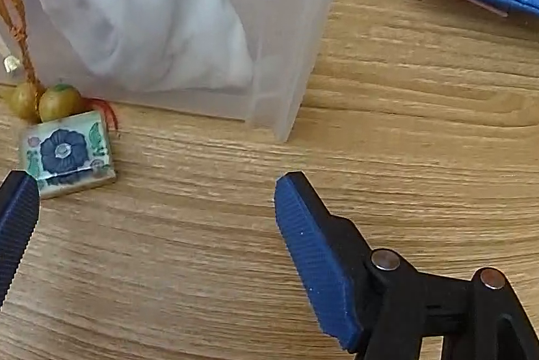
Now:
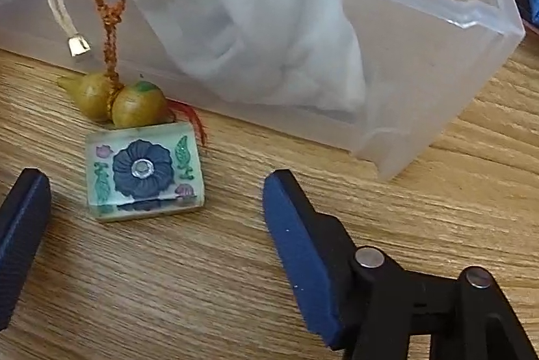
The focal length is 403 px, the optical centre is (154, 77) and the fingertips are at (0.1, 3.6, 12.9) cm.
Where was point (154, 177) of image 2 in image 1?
[71, 156]
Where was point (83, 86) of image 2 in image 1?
[16, 94]
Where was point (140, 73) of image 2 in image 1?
[60, 78]
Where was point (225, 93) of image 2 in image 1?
[128, 85]
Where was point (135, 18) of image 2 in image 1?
[54, 36]
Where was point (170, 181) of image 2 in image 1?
[85, 158]
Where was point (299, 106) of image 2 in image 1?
[193, 88]
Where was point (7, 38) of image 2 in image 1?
out of view
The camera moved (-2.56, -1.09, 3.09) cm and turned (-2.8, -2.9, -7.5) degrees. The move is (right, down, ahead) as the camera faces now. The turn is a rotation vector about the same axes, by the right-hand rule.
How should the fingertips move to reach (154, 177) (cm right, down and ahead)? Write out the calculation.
Match in image 1: (71, 156)
Lens distortion: small
Without the rotation = (71, 156) rotated by (2.8, 2.9, 7.5) degrees = (84, 125)
Shift in x = 84 - 154 = -70 px
Pixels from centre = 84 - 154 = -70 px
Depth = (focal length * move right - pixels from centre * move ahead) / shift = (403 * (-2.56) - (-70) * 3.09) / (-70) = (-1031.68 - (-216.3)) / (-70) = -815.38 / (-70) = 11.6 cm
Right of the camera = (x - centre x) * depth / focal length = (154 - 154) * 11.6 / 403 = 0.0 cm
Down from the camera = (y - centre y) * depth / focal length = (177 - 77) * 11.6 / 403 = 2.9 cm
Offset = (right, down, depth) - fingertips = (0.0, 2.9, 11.6) - (0.1, 3.6, 12.9) = (-0.1, -0.7, -1.3) cm
Would the fingertips close on that exact spot? maybe
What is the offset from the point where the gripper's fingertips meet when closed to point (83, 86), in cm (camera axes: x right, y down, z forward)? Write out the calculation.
Match in image 1: (16, 94)
Lens distortion: too large to triangulate
Depth by eye ≈ 13.5 cm
Right of the camera = (x - centre x) * depth / focal length = (83 - 154) * 13.5 / 403 = -2.4 cm
Down from the camera = (y - centre y) * depth / focal length = (86 - 77) * 13.5 / 403 = 0.3 cm
Offset = (right, down, depth) - fingertips = (-2.4, 0.3, 13.5) - (0.1, 3.6, 12.9) = (-2.5, -3.3, 0.6) cm
Would the fingertips close on that exact spot? no
